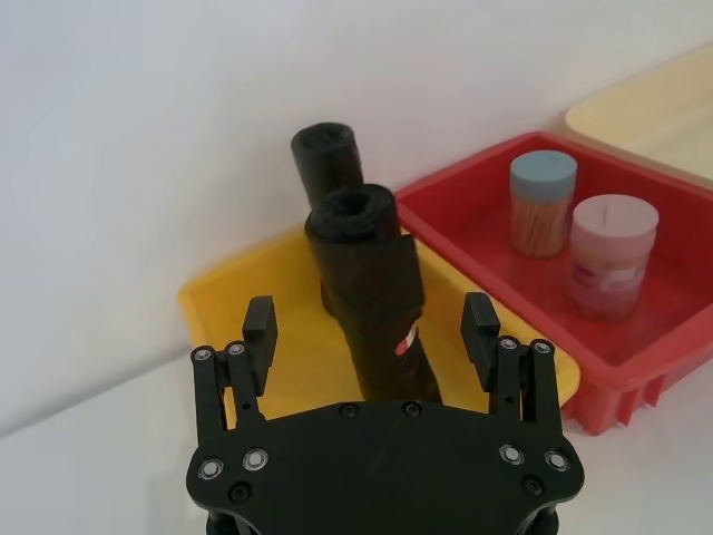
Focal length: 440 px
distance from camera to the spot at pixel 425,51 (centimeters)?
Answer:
Approx. 35.8 cm
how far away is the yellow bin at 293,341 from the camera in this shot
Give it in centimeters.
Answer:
Approx. 37.7 cm
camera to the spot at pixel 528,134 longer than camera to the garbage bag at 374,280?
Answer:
Yes
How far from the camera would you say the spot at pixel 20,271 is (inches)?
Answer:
Approx. 12.0 in
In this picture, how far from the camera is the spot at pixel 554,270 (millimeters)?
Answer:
Approx. 382 mm
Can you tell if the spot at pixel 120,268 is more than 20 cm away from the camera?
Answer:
Yes
